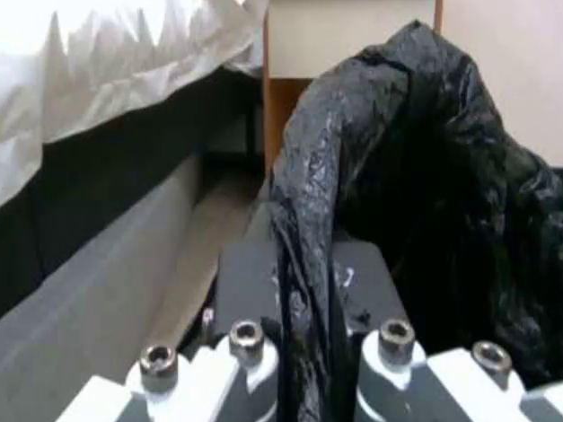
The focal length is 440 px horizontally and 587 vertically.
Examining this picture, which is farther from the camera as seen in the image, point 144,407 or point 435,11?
point 435,11

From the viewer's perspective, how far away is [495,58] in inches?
49.57

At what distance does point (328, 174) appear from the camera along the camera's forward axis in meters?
0.129

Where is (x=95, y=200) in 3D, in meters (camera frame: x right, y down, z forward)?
(-0.263, -0.011, 0.603)

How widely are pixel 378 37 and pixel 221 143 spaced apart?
0.661 metres

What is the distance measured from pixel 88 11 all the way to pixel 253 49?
0.653 metres

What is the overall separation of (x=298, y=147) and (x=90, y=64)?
0.418 meters

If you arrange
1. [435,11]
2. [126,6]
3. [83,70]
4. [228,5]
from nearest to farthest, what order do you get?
1. [83,70]
2. [126,6]
3. [228,5]
4. [435,11]

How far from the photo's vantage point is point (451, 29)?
1263mm

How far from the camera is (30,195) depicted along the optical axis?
47.7cm

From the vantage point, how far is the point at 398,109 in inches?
6.63

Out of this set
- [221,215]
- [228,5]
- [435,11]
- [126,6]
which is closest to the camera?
[126,6]

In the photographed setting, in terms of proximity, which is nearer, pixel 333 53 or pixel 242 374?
pixel 242 374

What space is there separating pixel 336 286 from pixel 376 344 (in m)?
0.017

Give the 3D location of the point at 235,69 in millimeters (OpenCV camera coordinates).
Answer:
(-114, -259, 1083)

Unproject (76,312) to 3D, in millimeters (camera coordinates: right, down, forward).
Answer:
(-255, 95, 526)

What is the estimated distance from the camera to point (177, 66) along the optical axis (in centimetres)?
72.3

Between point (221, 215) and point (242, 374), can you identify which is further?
point (221, 215)

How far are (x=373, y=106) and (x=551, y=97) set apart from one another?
4.300 feet

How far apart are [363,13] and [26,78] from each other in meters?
0.785

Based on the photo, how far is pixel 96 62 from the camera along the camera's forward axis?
0.490 m

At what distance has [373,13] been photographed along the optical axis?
39.21 inches

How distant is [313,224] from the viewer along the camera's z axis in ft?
0.390
